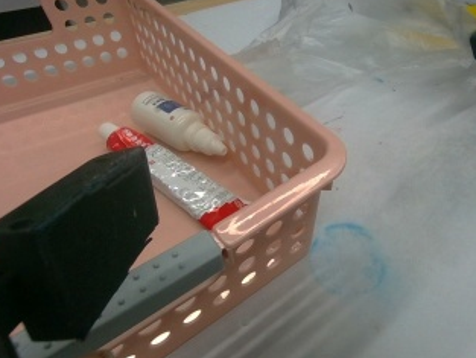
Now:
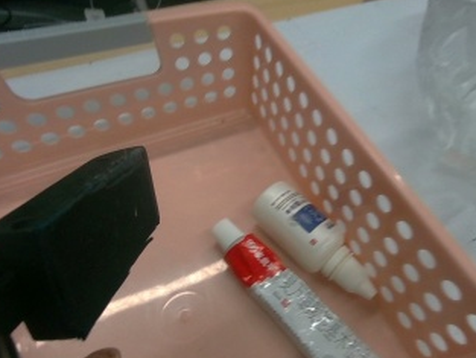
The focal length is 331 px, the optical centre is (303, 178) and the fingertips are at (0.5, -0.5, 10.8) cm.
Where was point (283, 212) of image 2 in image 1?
[150, 105]
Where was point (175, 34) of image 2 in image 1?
out of view
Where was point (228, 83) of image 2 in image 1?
[118, 44]
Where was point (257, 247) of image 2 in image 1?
[130, 131]
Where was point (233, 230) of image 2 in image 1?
[112, 127]
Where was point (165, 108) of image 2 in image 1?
[66, 67]
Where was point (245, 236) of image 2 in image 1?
[121, 128]
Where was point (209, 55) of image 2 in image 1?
[93, 18]
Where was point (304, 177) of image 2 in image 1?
[177, 93]
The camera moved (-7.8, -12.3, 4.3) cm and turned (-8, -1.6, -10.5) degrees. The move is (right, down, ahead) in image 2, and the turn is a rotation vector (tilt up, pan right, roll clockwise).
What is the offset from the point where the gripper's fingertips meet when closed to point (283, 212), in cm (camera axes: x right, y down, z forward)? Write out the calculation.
In image 1: (150, 105)
Lens distortion: small
Corrected for the turn = (150, 105) rotated by (8, 1.6, 10.5) degrees = (175, 29)
Parallax in y = 29 - 212 = -183 px
Pixels from centre = 29 - 178 = -149 px
Depth = (focal length * move down - pixels from centre * move ahead) / parallax = (331 * (-12.3) - (-149) * 4.3) / (-183) = (-4071.3 - (-640.7)) / (-183) = -3430.6 / (-183) = 18.7 cm
Right of the camera = (x - centre x) * depth / focal length = (283 - 303) * 18.7 / 331 = -1.1 cm
Down from the camera = (y - centre y) * depth / focal length = (212 - 178) * 18.7 / 331 = 1.9 cm
Offset = (right, down, depth) - fingertips = (-1.1, 1.9, 18.7) - (0.5, -0.5, 10.8) = (-1.6, 2.4, 7.9) cm
Is that point where the fingertips would close? no
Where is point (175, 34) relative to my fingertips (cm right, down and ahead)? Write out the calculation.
In image 1: out of view, so can't triangulate
Depth ≈ 19.9 cm
Right of the camera = (x - centre x) * depth / focal length = (175 - 303) * 19.9 / 331 = -7.7 cm
Down from the camera = (y - centre y) * depth / focal length = (34 - 178) * 19.9 / 331 = -8.7 cm
Offset = (right, down, depth) - fingertips = (-7.7, -8.7, 19.9) - (0.5, -0.5, 10.8) = (-8.2, -8.2, 9.1) cm
Is that point where the fingertips would close? no
